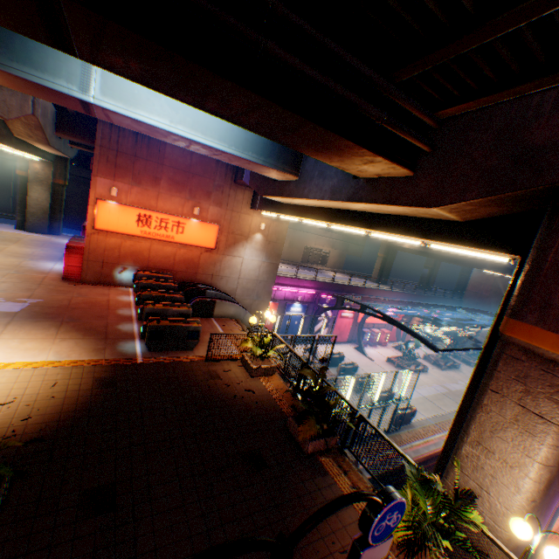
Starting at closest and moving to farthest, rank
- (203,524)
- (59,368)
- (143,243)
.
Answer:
(203,524) < (59,368) < (143,243)

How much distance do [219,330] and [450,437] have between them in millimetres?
9946

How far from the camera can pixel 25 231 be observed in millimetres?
23969

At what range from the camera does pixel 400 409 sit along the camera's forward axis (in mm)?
20016

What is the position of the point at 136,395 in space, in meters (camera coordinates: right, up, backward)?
(-4.10, -3.32, -8.02)

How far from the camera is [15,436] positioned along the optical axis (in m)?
5.97

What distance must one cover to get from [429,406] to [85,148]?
34.4 meters

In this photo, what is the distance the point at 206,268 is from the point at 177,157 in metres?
6.87

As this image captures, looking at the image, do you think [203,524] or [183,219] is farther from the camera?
[183,219]

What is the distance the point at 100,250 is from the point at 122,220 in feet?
6.83

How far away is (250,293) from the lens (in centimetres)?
2083

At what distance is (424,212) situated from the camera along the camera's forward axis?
24.1 ft

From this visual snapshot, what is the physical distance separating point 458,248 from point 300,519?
774cm

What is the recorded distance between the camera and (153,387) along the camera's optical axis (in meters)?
8.52

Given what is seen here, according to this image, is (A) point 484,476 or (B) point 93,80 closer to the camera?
(A) point 484,476

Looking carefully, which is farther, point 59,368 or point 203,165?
point 203,165

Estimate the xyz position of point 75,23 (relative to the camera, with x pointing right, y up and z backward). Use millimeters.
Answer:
(-2862, 3597, -3922)

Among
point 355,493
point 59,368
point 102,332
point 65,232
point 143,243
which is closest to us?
point 355,493

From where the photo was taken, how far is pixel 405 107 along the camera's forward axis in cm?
603

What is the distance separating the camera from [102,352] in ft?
31.7

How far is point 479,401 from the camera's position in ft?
19.4

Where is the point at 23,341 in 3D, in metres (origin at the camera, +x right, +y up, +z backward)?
(-8.41, -2.05, -9.17)

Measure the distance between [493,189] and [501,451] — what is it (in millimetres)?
5148
